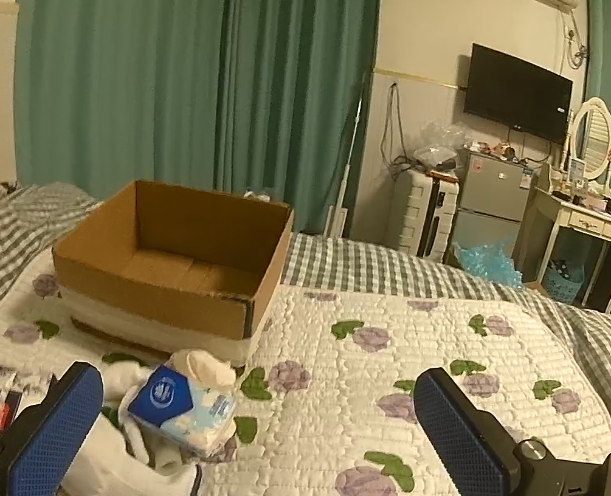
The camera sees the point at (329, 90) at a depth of 6.9ft.
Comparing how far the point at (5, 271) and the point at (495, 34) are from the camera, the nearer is the point at (5, 271).
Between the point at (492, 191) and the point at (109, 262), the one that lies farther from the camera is the point at (492, 191).
